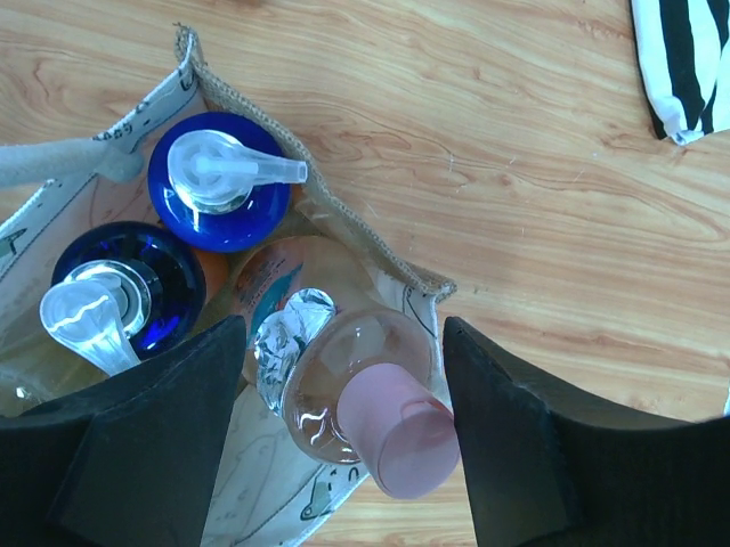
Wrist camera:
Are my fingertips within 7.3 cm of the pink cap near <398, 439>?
yep
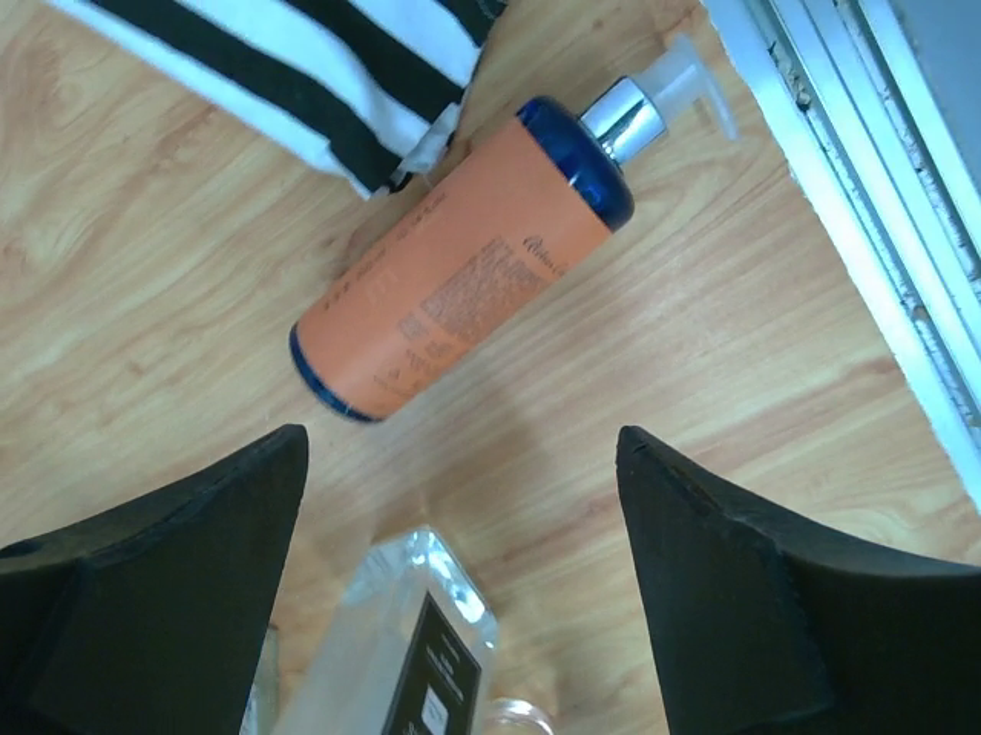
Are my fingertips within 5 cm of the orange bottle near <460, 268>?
nope
